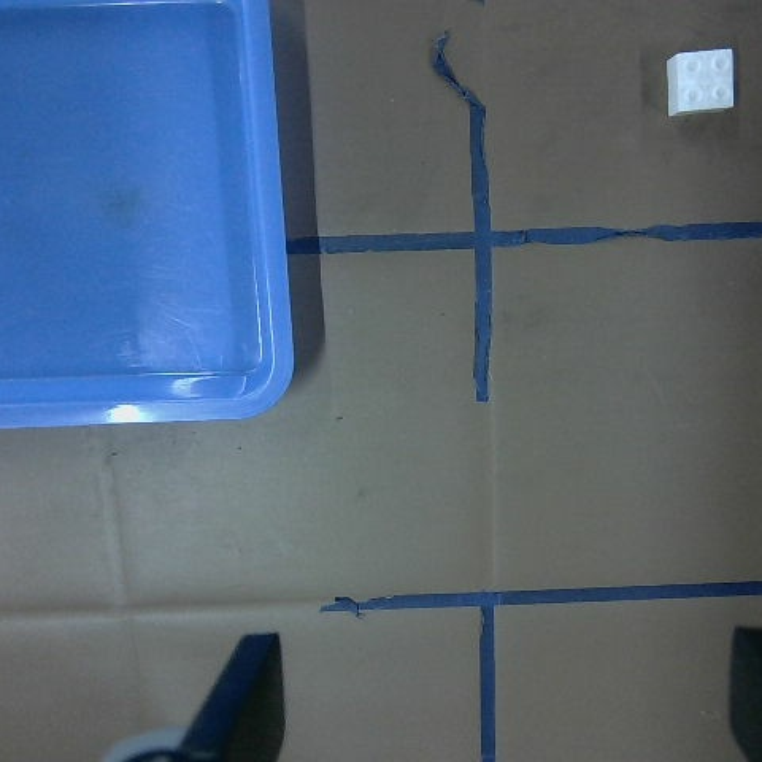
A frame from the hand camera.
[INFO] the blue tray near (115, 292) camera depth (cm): 45
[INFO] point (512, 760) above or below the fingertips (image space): below
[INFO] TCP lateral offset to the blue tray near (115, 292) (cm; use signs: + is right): -22
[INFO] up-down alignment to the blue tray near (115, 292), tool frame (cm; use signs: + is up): 9
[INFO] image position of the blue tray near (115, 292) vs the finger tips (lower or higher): higher
